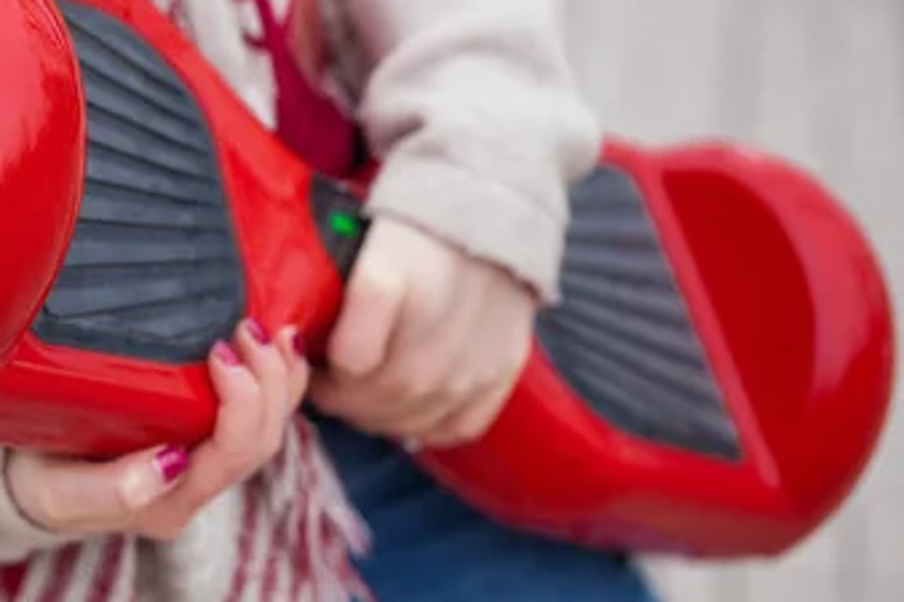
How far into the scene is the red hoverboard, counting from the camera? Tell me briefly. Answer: Close to 0.989 meters.
